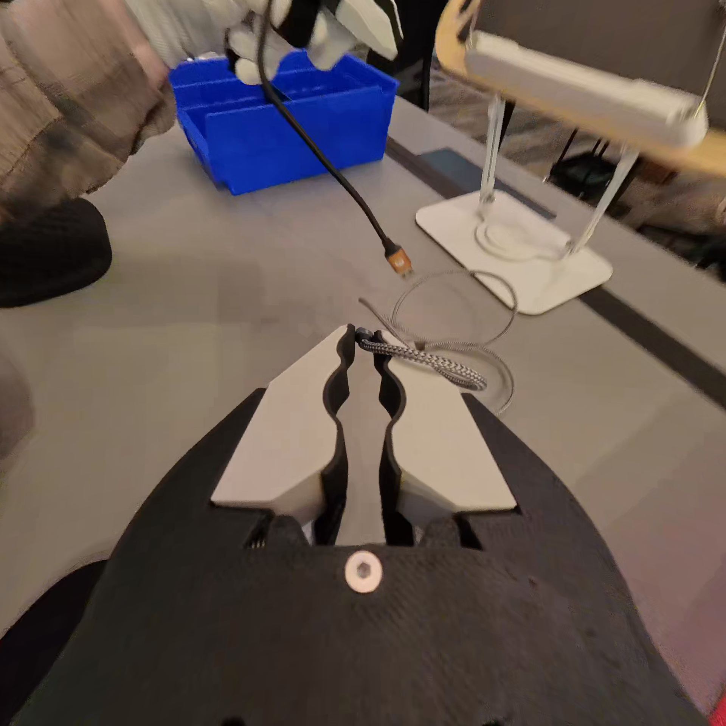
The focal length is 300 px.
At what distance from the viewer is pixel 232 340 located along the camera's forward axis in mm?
308

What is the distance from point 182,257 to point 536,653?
1.464 feet

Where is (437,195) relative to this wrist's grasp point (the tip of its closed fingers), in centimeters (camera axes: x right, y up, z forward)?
(11.5, 24.4, 31.9)

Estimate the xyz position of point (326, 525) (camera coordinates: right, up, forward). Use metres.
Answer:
(-0.026, -0.117, 0.219)

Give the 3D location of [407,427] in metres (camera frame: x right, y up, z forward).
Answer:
(0.012, -0.017, 0.082)

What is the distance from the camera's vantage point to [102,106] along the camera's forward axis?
25.7cm

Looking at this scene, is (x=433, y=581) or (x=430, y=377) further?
(x=430, y=377)

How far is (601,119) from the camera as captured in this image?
0.786 ft

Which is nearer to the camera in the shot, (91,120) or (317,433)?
(317,433)

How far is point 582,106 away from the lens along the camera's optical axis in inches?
9.58

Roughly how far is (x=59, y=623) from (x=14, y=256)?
380 millimetres

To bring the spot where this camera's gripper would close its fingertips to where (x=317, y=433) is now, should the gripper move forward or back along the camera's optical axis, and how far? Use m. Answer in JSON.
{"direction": "back", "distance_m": 0.073}

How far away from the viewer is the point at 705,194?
6.347ft

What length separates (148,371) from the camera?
28.5cm

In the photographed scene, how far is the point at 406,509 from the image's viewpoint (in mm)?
73

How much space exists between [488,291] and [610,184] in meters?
0.138

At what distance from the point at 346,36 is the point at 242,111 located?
0.633 feet

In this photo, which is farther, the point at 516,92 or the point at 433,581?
the point at 516,92

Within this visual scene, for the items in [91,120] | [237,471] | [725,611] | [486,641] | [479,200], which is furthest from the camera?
[479,200]

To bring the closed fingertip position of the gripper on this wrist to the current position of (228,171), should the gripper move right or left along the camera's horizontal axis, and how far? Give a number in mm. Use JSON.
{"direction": "left", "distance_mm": 185}

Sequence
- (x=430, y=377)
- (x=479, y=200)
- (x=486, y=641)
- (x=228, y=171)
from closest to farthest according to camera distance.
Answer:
(x=486, y=641) → (x=430, y=377) → (x=228, y=171) → (x=479, y=200)

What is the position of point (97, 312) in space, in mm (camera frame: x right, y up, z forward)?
(-280, 53, 322)

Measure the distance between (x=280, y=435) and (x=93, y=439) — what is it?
0.869 ft

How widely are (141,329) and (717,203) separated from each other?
119.64 inches

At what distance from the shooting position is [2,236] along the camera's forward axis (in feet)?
1.168

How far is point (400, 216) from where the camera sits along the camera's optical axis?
1.435 ft

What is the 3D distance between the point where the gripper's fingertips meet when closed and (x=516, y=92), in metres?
0.299
